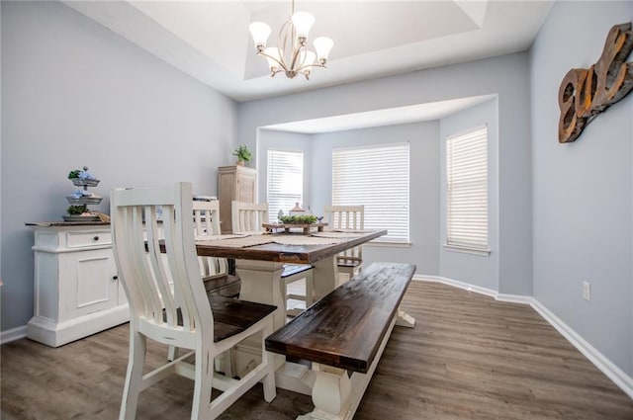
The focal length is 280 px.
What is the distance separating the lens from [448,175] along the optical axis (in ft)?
13.4

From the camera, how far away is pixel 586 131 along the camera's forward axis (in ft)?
6.74

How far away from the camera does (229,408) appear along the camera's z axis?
1420 millimetres

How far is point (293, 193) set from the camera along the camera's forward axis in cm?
505

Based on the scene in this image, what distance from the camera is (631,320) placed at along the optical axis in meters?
1.55

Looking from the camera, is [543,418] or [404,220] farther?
[404,220]

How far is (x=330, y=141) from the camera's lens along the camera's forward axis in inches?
197

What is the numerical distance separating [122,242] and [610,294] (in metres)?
2.76

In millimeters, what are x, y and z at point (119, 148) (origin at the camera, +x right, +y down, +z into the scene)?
(-2120, -659, 2990)

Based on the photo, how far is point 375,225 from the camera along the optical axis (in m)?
4.72

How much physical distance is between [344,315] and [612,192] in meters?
1.85

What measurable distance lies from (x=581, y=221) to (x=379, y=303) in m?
1.76

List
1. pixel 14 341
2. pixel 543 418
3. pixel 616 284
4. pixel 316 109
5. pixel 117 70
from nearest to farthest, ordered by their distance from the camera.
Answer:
pixel 543 418 → pixel 616 284 → pixel 14 341 → pixel 117 70 → pixel 316 109

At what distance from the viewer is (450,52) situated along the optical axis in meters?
3.28

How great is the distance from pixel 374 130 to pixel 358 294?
3.50 metres

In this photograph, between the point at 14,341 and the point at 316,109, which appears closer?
the point at 14,341

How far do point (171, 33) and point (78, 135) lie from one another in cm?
142

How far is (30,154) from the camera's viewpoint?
2.30 m

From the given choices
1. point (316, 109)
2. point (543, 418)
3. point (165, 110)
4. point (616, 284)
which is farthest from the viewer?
point (316, 109)

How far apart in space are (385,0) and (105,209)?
3608 millimetres

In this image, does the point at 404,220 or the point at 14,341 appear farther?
the point at 404,220

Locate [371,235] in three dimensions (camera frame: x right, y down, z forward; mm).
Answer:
(429, 201, 2178)

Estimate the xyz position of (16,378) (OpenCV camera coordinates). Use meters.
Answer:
(-1.80, 1.01, 1.67)
